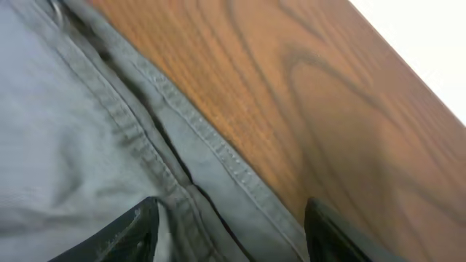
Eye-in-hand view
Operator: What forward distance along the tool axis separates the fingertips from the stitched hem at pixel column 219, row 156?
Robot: 0.051 m
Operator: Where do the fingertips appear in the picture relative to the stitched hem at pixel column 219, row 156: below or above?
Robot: below
